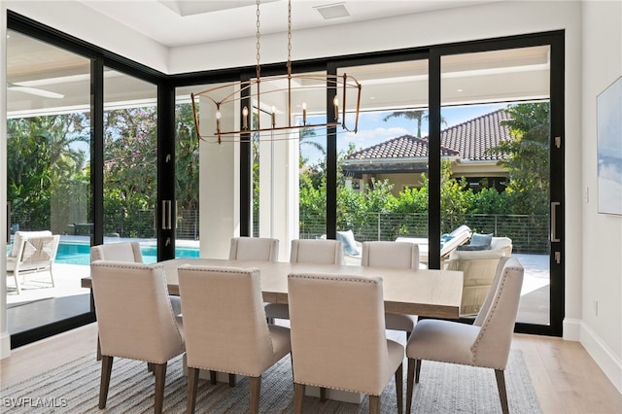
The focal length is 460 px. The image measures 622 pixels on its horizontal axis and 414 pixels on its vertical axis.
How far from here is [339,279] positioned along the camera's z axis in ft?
6.52

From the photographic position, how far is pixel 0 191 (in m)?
3.42

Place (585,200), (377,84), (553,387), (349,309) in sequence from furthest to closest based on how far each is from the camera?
(377,84) > (585,200) > (553,387) > (349,309)

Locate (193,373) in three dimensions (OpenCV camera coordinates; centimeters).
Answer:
(-61, 86, 238)

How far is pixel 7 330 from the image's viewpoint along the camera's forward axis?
352 centimetres

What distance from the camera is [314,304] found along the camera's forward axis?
2.05 metres

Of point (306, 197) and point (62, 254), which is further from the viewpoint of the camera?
point (306, 197)

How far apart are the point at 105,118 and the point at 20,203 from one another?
1263mm

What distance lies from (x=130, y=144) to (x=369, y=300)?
3.83 meters

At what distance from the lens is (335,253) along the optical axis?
3641mm

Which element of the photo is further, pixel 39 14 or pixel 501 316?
pixel 39 14

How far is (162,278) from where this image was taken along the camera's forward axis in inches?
94.3

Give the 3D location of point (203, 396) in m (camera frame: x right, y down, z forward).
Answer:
(-0.64, 1.13, 2.76)

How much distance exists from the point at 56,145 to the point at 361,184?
2.81 meters

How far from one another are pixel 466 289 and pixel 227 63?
3.38 m

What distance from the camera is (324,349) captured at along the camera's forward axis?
2094 millimetres

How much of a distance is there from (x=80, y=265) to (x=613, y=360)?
4332 mm

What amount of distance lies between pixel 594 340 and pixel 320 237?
2.52 m

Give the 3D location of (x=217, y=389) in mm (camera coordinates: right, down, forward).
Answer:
(-584, 1134, 2859)

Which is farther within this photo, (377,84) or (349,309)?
(377,84)

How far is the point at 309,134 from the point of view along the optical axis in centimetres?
482

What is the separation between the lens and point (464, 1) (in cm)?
404

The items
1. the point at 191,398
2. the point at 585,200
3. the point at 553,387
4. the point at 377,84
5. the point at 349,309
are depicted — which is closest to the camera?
the point at 349,309
